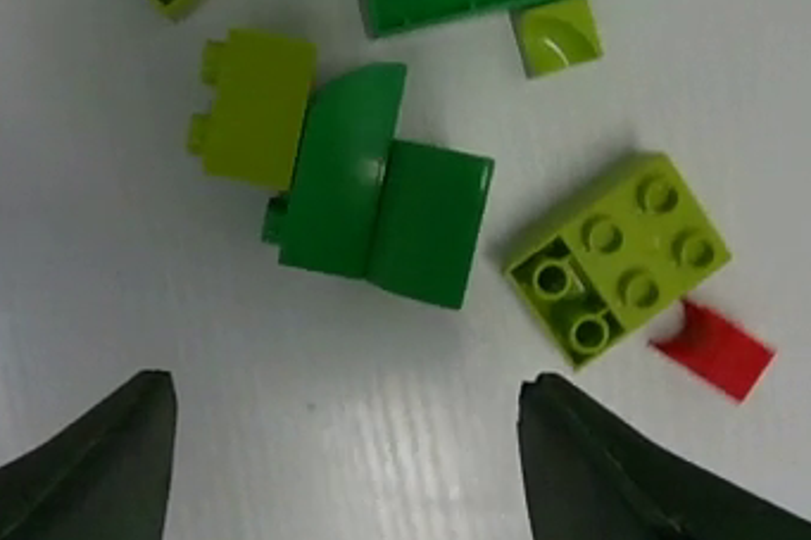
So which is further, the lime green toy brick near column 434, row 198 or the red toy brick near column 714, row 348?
Between the red toy brick near column 714, row 348 and the lime green toy brick near column 434, row 198, the one that lies farther from the camera is the red toy brick.

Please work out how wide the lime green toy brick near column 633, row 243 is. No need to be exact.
From the image, the width of the lime green toy brick near column 633, row 243 is estimated at 2 inches.

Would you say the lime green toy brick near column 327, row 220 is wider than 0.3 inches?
yes

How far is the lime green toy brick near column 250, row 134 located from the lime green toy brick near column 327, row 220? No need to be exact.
The distance of the lime green toy brick near column 250, row 134 from the lime green toy brick near column 327, row 220 is about 1 inch.

